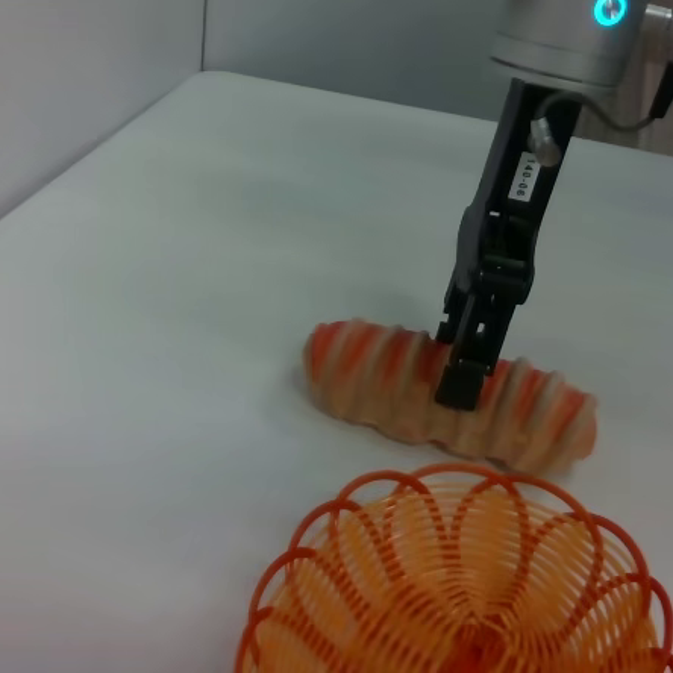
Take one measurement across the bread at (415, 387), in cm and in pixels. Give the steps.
True span ≈ 13.9 cm
Edge pixels: (303, 356), (595, 438)
Span in pixels = sqrt((595 - 303)^2 + (438 - 356)^2) = 303 px
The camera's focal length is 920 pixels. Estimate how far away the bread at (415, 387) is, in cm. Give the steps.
Depth = focal length * true span / span in pixels = 920 * 13.9 / 303 = 42.2 cm
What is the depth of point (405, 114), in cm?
79.4
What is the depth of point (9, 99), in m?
0.576
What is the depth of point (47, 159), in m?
0.640
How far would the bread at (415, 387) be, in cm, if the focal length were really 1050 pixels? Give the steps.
Depth = focal length * true span / span in pixels = 1050 * 13.9 / 303 = 48.2 cm
